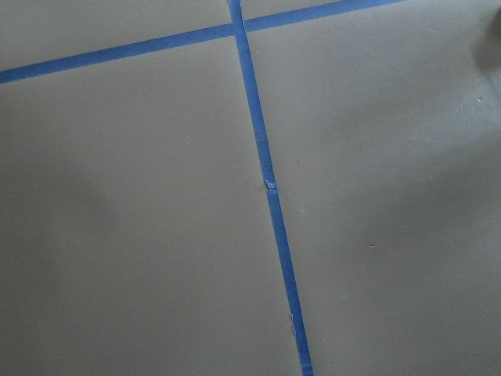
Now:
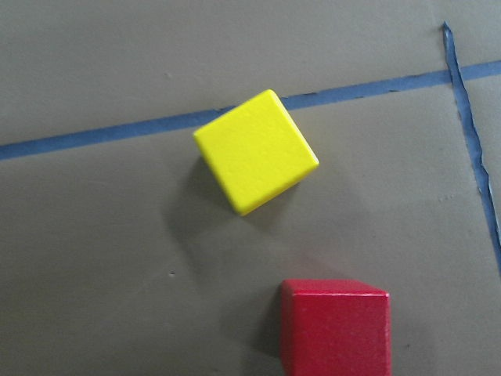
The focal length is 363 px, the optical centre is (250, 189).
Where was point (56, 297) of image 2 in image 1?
[398, 116]
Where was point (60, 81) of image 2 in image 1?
out of view
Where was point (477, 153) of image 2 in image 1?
out of view
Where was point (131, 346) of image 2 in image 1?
[450, 150]
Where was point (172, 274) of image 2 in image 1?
[479, 100]
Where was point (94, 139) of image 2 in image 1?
out of view
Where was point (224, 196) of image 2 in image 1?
out of view
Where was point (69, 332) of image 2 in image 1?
[407, 140]
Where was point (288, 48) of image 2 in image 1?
out of view
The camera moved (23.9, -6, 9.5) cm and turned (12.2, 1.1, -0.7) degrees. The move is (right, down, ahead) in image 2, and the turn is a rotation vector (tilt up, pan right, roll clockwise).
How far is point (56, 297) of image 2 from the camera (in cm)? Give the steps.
Same point in image 1: (398, 116)
Lens distortion: small
Corrected for the turn = (398, 116) rotated by (-12.2, -1.1, 0.7) degrees = (388, 196)
Shift in x = 388 - 56 = 332 px
Pixels from centre = 388 - 250 = 138 px
Depth = (focal length * move right - pixels from centre * move ahead) / shift = (363 * 23.9 - 138 * 9.5) / 332 = (8675.7 - 1311) / 332 = 7364.7 / 332 = 22.2 cm
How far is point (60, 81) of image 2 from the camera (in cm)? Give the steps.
Same point in image 1: out of view, so can't triangulate
Estimated depth: about 23.8 cm
